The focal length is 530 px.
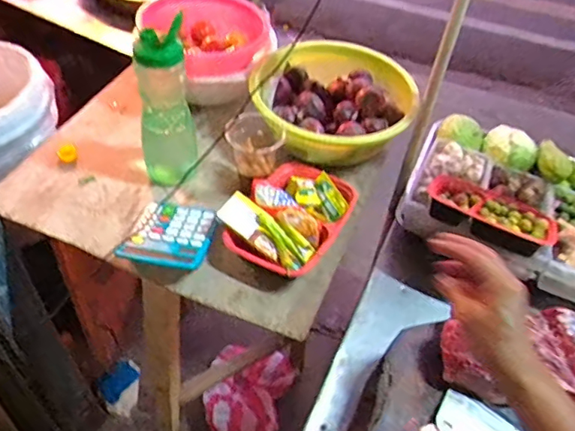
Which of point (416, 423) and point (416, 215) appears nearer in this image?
point (416, 423)

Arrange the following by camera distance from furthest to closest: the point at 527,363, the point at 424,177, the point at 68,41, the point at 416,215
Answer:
the point at 68,41, the point at 424,177, the point at 416,215, the point at 527,363

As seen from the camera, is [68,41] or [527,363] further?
[68,41]

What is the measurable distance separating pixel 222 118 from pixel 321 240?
14.32 inches

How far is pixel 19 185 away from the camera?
0.866 m

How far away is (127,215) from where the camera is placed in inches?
32.70

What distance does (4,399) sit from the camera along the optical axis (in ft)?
3.661

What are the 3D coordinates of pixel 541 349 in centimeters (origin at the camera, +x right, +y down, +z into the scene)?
(35.0, 18.5, 72.9)

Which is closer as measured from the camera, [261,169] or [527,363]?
[527,363]

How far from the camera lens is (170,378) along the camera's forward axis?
1107mm

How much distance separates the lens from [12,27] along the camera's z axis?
141.8 cm

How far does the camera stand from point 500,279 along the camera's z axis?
487 mm

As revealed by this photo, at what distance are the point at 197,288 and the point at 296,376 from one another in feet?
2.848

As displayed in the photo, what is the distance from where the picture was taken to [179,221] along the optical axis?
0.805 meters

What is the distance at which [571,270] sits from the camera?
850mm

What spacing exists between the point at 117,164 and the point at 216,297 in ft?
1.065

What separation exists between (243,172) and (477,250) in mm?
438

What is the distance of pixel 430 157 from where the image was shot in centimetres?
111.5

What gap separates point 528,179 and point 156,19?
79.1cm

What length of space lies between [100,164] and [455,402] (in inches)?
26.29

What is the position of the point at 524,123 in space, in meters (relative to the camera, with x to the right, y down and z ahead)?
(1.182, -0.459, 2.641)

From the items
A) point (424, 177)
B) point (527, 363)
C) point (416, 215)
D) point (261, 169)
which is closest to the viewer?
point (527, 363)

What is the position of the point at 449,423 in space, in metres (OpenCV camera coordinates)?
(0.207, 0.267, 0.678)
